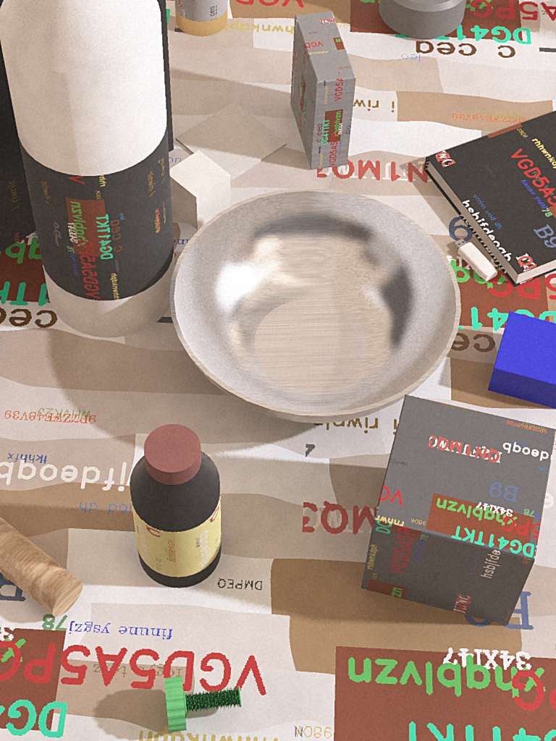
Is the bolt seen at (194, 702) in front of the block seen at (199, 189), as seen from the camera?
Yes
Is the surface at (515, 614) in front of the bowl seen at (315, 304), as seen from the camera?
Yes
Is the surface at (139, 455) in front of the surface at (301, 71), as seen from the camera?
Yes
